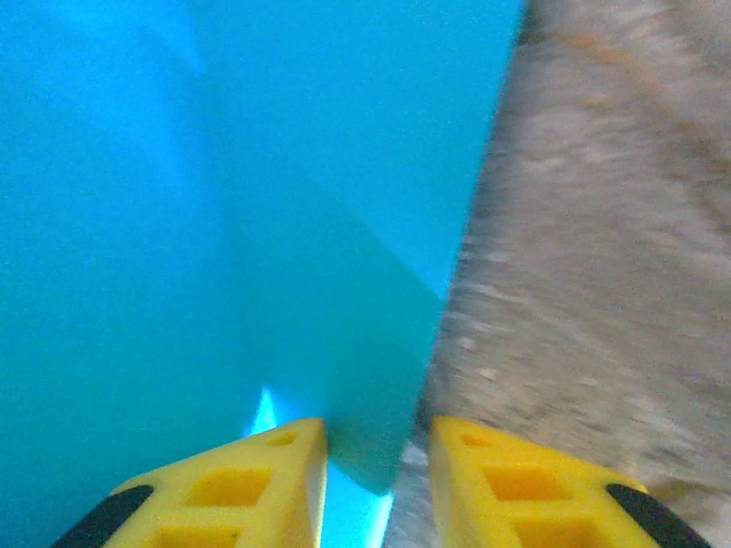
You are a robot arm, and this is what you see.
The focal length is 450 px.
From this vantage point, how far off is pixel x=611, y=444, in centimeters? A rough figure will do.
8 cm.

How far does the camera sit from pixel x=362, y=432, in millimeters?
That's 94 mm.

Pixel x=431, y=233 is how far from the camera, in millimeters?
76 mm from the camera.

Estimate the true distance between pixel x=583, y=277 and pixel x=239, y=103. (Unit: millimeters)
Close to 71 mm.

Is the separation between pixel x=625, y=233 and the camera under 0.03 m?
No

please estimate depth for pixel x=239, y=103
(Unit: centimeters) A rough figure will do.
9 cm.

